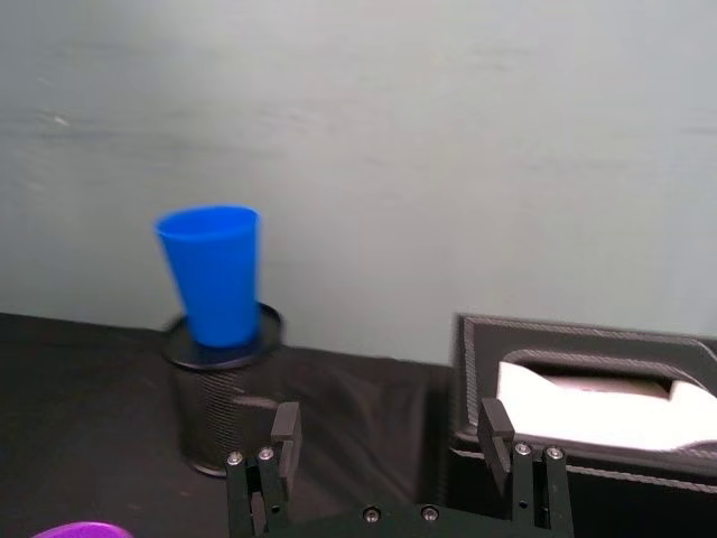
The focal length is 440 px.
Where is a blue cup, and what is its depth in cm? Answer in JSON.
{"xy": [207, 241], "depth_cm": 25.0}
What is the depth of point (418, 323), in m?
0.767
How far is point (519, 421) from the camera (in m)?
0.232
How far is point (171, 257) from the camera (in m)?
0.262
